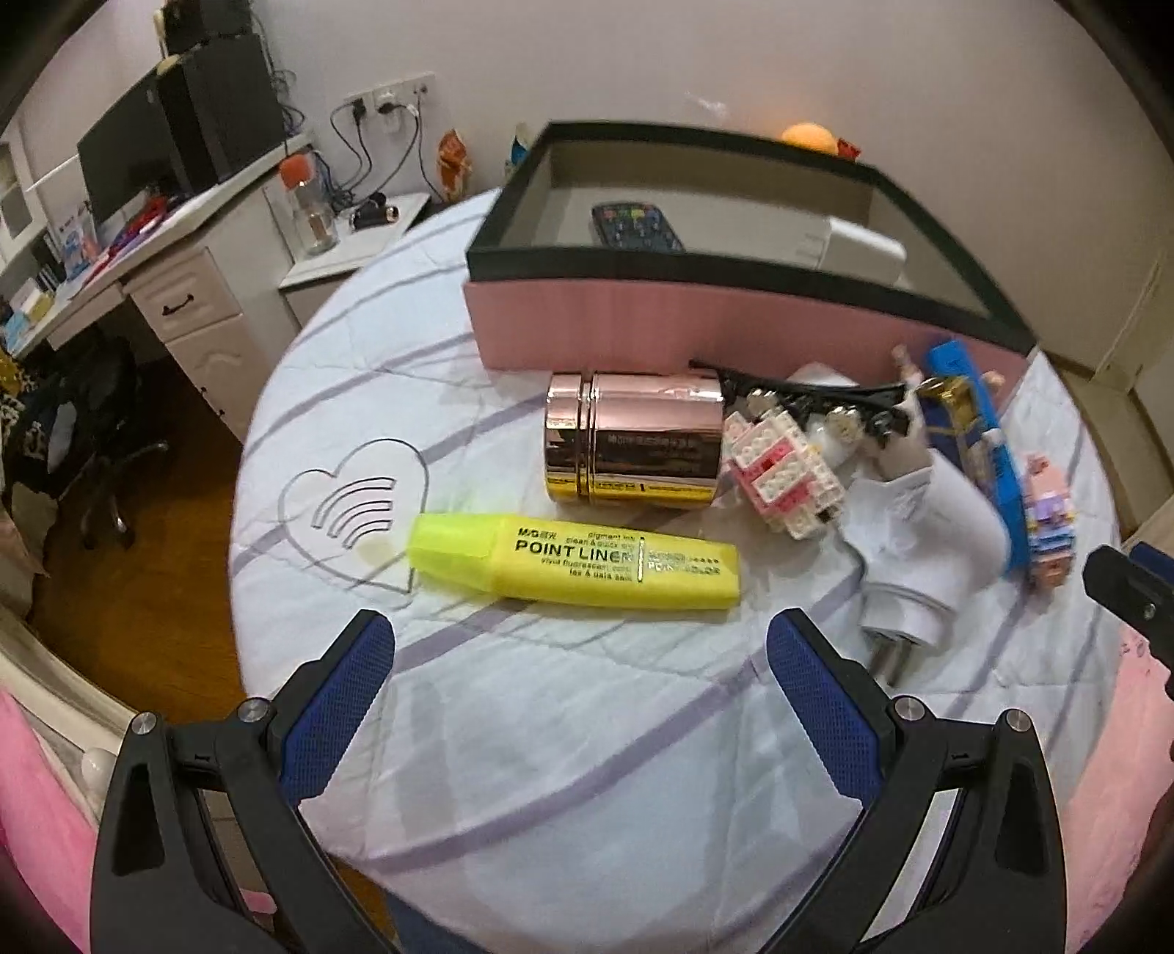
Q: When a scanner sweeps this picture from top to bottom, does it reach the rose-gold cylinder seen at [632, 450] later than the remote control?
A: yes
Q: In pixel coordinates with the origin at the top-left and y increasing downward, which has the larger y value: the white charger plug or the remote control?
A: the white charger plug
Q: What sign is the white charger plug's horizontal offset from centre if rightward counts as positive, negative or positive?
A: positive
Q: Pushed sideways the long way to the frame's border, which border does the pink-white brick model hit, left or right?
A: left
